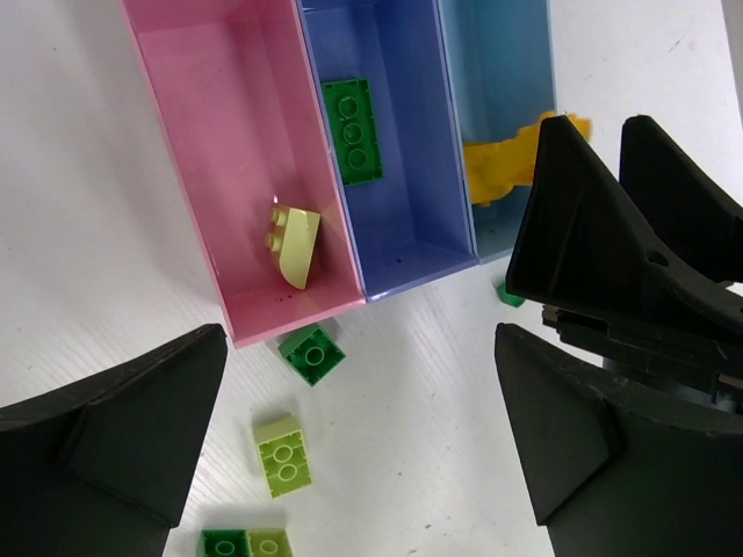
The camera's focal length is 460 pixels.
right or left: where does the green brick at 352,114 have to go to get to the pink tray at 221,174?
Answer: left
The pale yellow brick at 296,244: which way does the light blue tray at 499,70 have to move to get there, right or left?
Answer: left
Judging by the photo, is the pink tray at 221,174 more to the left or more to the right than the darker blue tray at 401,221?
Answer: left
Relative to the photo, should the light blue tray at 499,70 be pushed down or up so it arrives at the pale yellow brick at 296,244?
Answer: down
